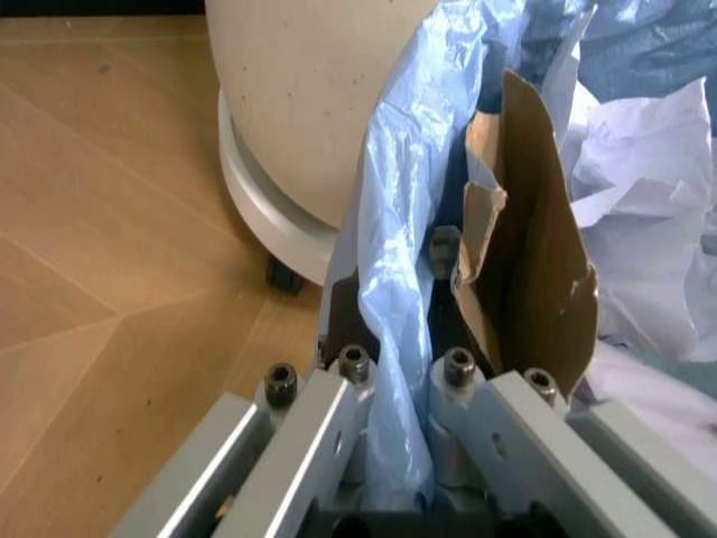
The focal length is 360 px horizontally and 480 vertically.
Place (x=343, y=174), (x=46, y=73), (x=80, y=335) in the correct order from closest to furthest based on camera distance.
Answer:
(x=343, y=174) → (x=80, y=335) → (x=46, y=73)

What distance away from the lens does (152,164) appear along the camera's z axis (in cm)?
52.8

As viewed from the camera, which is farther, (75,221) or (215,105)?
(215,105)

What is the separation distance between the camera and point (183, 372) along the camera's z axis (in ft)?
1.404

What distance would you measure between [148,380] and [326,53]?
342 mm

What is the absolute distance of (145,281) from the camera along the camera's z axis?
45.9 centimetres

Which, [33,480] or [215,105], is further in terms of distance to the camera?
[215,105]

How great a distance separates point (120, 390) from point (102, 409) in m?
0.021

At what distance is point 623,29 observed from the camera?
0.136 m

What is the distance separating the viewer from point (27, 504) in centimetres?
34.7

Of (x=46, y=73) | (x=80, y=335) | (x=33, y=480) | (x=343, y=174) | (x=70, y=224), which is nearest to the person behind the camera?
(x=343, y=174)

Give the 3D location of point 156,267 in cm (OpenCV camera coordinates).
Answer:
(-25.7, -0.3, 46.9)

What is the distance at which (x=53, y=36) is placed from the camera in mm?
572

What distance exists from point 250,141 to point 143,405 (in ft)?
0.822

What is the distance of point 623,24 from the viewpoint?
0.440 ft

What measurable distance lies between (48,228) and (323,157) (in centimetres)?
38.7

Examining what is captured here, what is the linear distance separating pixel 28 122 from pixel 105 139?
97 mm

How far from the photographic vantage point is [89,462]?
372 millimetres

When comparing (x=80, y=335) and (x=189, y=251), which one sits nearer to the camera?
(x=80, y=335)

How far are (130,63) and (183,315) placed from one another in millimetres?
359

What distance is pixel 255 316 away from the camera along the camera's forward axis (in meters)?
0.478

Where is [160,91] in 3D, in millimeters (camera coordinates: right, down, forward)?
(-312, -216, 582)

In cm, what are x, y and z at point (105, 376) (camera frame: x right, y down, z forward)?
(-28.0, 8.9, 40.7)
